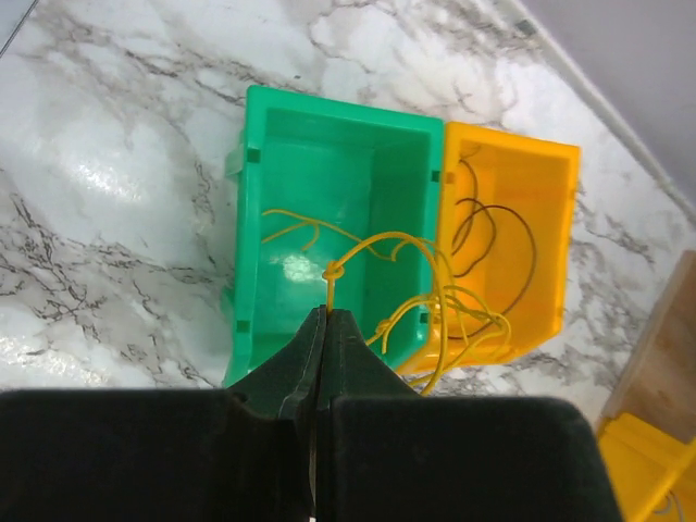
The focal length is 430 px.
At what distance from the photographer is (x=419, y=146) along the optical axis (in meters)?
0.269

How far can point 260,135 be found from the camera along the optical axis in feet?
0.708

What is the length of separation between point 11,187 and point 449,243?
26.1 centimetres

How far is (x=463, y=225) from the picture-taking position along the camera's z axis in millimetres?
364

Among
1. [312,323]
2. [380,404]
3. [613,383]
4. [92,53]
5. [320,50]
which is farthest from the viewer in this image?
[613,383]

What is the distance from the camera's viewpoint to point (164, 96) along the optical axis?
0.268 m

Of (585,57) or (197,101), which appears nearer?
(197,101)

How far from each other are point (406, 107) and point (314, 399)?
30.0cm

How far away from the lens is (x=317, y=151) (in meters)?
0.308

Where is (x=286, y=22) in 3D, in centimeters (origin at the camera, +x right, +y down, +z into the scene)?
(-4.5, -16.9, 29.2)

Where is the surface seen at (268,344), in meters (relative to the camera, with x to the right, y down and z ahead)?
(-0.059, 0.055, 0.301)

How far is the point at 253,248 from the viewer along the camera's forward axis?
0.730 feet

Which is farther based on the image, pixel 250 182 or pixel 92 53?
pixel 92 53

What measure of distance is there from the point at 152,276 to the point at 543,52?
0.382 meters

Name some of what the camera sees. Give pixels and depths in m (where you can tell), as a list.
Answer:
- orange bin (544, 208): 0.325 m
- dark wire (489, 218)
- yellow wire (419, 245)
- green bin (283, 164): 0.299 m

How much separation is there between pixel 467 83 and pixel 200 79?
0.214 meters

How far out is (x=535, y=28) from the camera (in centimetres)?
38.0

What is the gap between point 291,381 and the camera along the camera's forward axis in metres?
0.084
